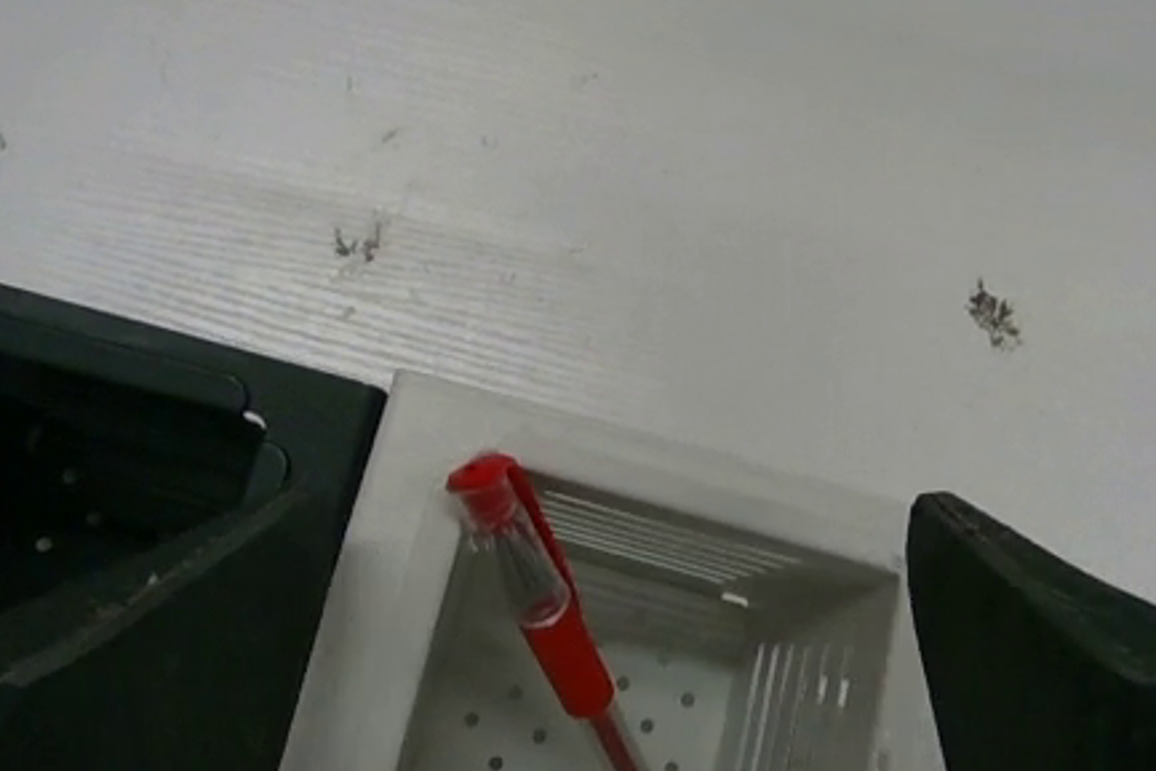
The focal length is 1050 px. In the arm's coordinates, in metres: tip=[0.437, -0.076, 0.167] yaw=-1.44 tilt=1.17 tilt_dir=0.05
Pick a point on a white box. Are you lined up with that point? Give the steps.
White box: at (412, 534)
Going straight down, the gripper lands at: (523, 597)
Offset right in the image ≈ -0.028 m
Offset up in the image ≈ -0.001 m
Image right, in the arm's axes = (cos(yaw), sin(yaw)) = (cos(-1.44), sin(-1.44)) = (0.130, -0.991)
Image up, in the arm's axes = (-sin(yaw), cos(yaw)) = (0.991, 0.130)
Move = offset right * image right + offset up * image up = -0.028 * (0.130, -0.991) + (-0.001) * (0.991, 0.130) = (-0.005, 0.028) m
New position = tip + move = (0.437, -0.076) + (-0.005, 0.028) = (0.432, -0.048) m
Length of the move = sqrt((-0.005)^2 + 0.028^2) = 0.028 m
Lined up (within 0.02 m)? 0.028 >= 0.02, so no
